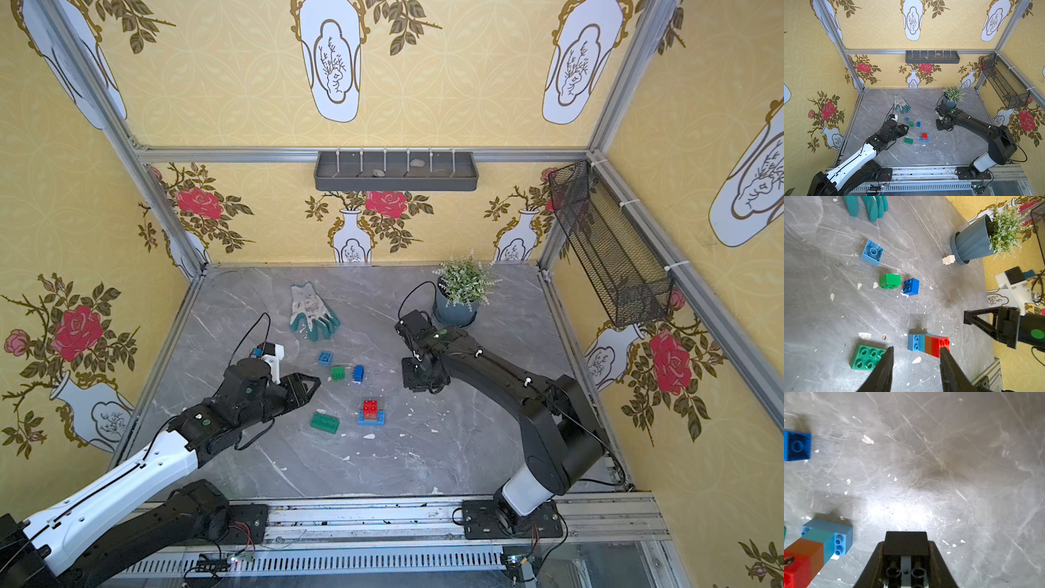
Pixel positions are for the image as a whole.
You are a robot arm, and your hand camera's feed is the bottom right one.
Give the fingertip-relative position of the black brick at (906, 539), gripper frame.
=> Move the gripper 0.1 centimeters to the right, 1.5 centimeters up and 0.4 centimeters back.
